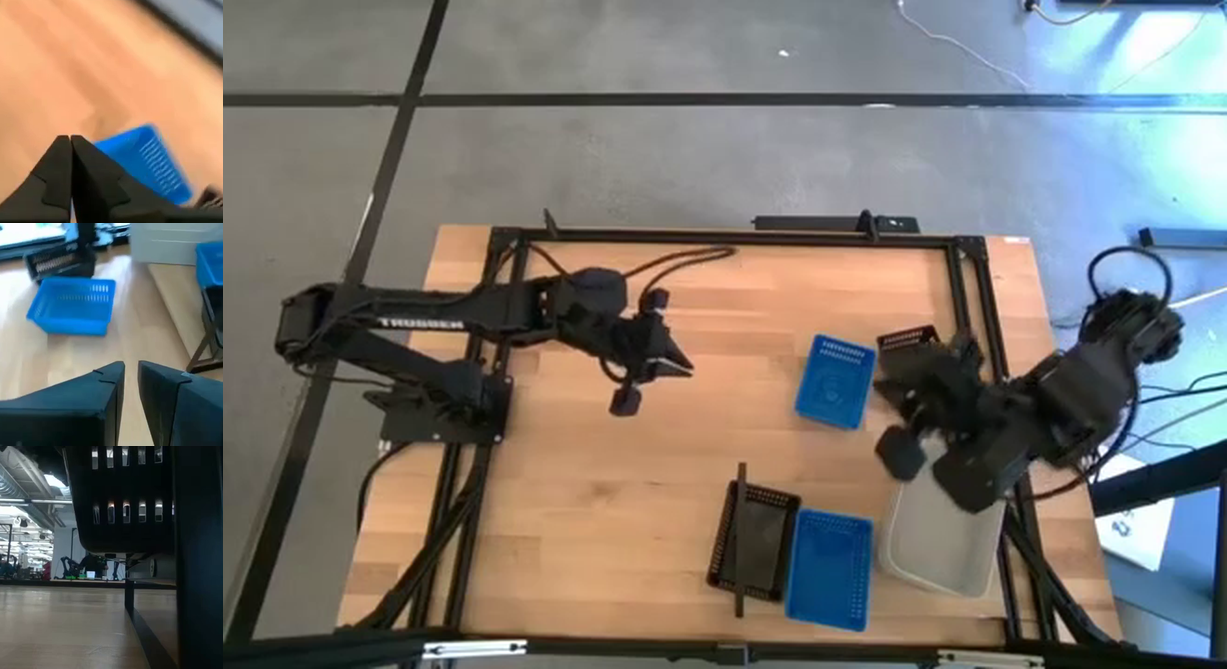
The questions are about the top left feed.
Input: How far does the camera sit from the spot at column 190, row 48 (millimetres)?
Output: Its depth is about 614 mm.
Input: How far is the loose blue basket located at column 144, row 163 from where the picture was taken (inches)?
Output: It's roughly 18.4 in from the lens.
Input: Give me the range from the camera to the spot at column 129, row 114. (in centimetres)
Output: I'd say 51.4 cm.
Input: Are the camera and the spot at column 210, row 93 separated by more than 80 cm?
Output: No.
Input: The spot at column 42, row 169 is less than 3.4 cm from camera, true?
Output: No.
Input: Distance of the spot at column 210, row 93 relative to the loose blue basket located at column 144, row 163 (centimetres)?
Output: Approximately 20.0 cm.
